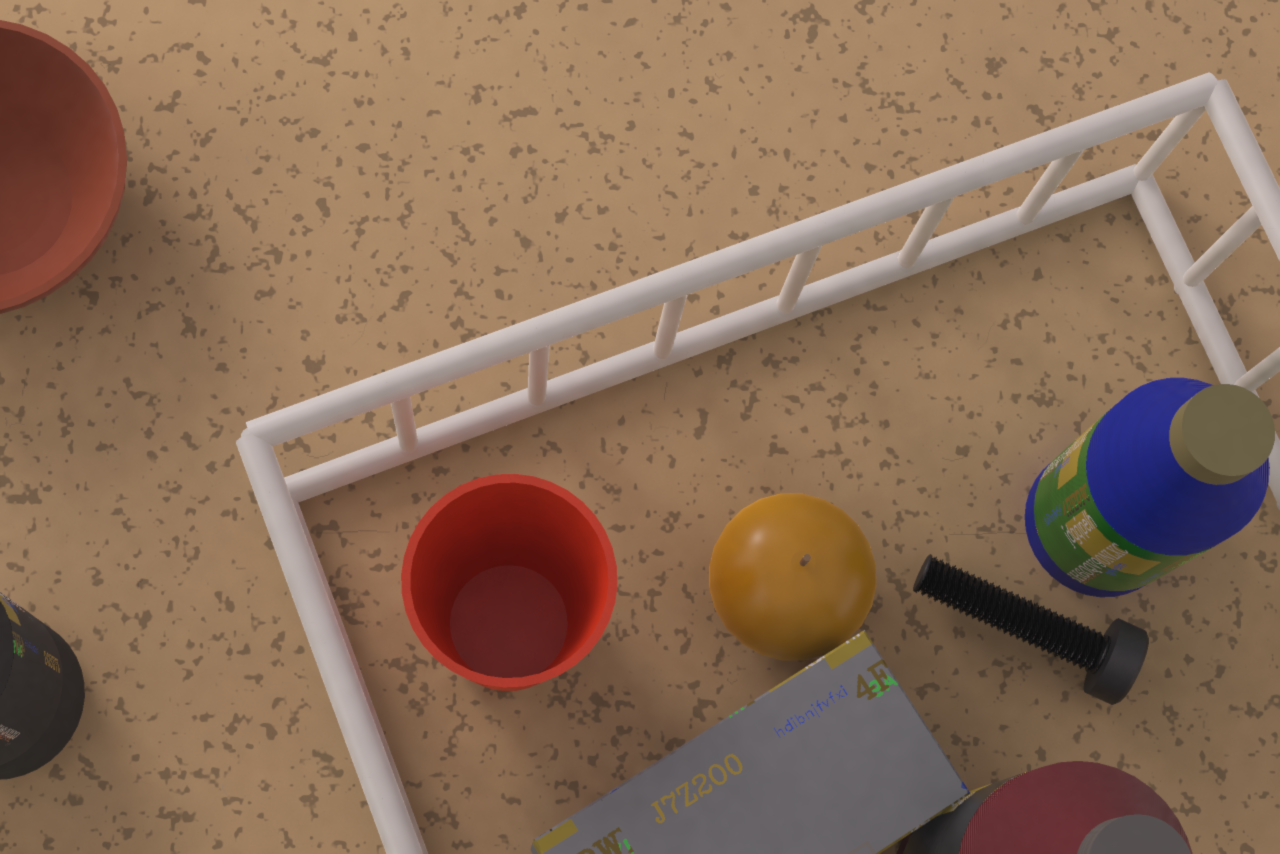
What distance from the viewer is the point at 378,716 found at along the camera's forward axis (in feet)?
2.52

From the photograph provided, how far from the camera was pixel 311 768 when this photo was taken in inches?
30.02

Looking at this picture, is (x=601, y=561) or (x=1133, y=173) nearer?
(x=601, y=561)

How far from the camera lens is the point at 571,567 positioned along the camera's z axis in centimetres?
74.3

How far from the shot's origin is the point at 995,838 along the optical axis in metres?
0.63

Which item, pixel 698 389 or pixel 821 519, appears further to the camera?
pixel 698 389

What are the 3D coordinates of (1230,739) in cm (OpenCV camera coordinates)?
(22.2, 11.7, 78.7)

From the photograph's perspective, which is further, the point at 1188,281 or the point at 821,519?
the point at 1188,281

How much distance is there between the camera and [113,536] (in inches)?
30.65

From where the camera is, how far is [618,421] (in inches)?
31.55

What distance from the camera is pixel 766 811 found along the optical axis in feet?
2.29

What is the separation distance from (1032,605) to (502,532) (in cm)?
19.8

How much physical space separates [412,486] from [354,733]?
14.5 centimetres

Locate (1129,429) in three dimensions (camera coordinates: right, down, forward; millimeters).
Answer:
(162, 1, 695)

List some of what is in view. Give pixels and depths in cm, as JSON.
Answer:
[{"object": "bottle", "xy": [1151, 485], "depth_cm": 68.6}, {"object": "box", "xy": [783, 775], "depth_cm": 70.0}]

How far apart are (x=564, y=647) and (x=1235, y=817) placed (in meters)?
0.26

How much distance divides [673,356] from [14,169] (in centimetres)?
26.4

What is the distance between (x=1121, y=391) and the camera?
817 mm
